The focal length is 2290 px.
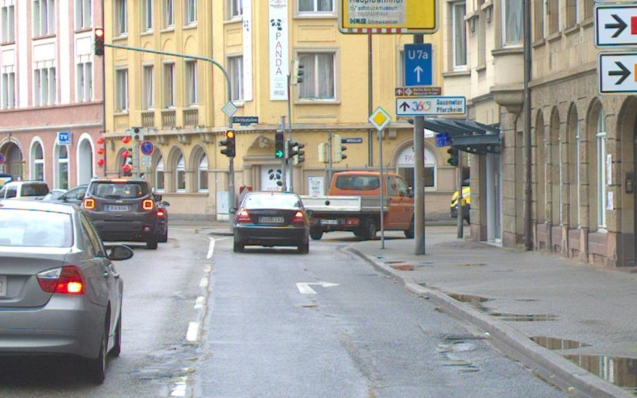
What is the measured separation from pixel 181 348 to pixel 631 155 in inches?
725

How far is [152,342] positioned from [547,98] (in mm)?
27384

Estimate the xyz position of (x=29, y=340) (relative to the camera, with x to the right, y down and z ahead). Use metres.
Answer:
(-2.06, 1.01, 16.42)

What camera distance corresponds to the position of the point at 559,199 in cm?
4755

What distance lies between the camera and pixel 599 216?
141ft

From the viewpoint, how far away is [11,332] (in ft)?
53.8

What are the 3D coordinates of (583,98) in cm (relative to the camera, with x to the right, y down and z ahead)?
(504, -190, 4327)

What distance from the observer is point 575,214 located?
45352 millimetres

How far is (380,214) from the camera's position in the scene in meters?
63.6

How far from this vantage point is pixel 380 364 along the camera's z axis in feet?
65.8

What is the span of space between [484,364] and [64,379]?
4822 millimetres

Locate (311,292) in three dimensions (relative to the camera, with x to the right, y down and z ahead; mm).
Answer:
(-97, 1265, 31252)

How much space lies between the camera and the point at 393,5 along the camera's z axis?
47.6m

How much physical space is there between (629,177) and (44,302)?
74.2ft

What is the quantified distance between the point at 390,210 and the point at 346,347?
142 ft

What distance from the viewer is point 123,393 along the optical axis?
16.6m

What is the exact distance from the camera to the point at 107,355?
55.4 ft
